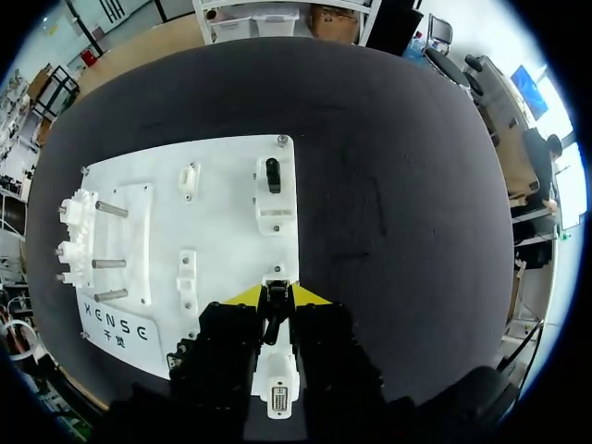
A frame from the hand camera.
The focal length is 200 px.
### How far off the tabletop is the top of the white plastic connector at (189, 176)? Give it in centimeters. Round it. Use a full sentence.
Measured up from the tabletop, the highest point of the white plastic connector at (189, 176) is at 2cm.

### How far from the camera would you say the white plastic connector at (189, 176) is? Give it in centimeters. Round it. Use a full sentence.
The white plastic connector at (189, 176) is at a depth of 15cm.

